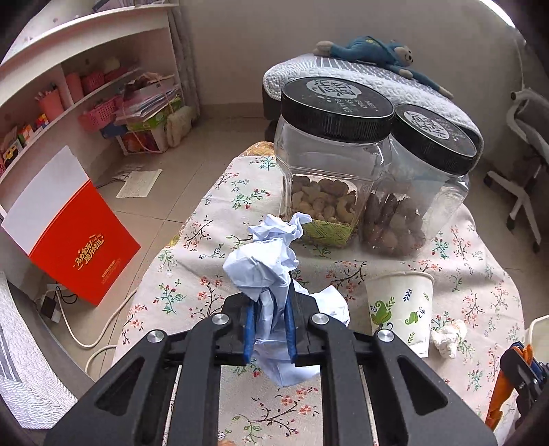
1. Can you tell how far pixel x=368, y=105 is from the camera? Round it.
Approx. 12 centimeters
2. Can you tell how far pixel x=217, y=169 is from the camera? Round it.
Approx. 77 centimeters
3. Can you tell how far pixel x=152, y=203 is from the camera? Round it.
Approx. 69 centimeters
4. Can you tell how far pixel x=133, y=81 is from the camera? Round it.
Approx. 61 centimeters
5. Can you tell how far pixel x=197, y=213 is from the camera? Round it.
Approx. 30 centimeters
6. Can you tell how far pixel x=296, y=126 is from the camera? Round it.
Approx. 14 centimeters
